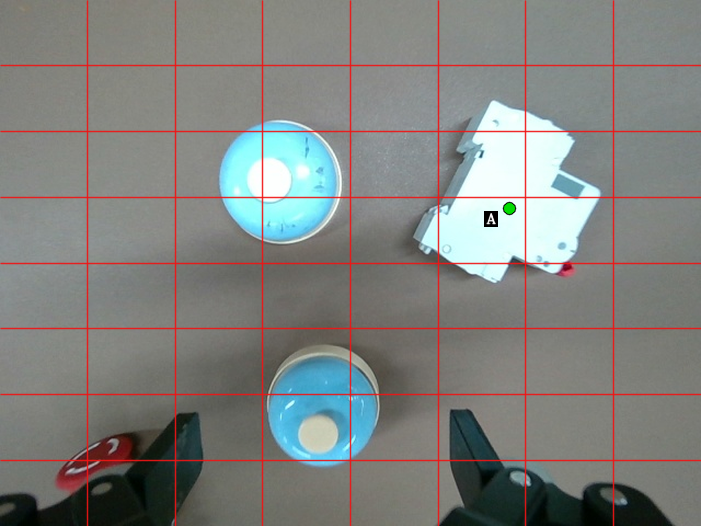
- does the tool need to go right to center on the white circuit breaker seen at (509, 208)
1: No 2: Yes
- 2
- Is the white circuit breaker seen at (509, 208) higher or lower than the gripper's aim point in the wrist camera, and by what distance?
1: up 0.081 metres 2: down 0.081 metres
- 1
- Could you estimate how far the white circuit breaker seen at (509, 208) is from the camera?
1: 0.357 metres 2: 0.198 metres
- 2
